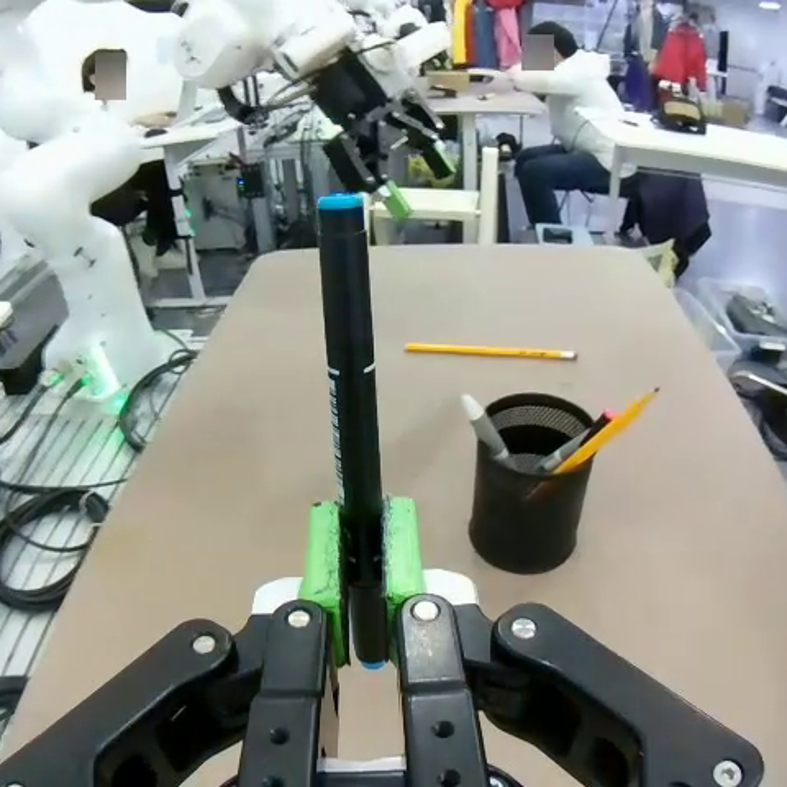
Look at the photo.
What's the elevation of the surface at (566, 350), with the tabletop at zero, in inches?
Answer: 0.0 inches.
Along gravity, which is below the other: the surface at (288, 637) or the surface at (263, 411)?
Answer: The surface at (263, 411).
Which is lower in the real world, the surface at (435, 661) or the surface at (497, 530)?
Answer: The surface at (497, 530).
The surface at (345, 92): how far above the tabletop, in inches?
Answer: 10.7 inches.
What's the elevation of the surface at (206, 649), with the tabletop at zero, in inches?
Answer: 10.0 inches.
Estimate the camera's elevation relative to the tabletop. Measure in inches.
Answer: 13.5 inches.
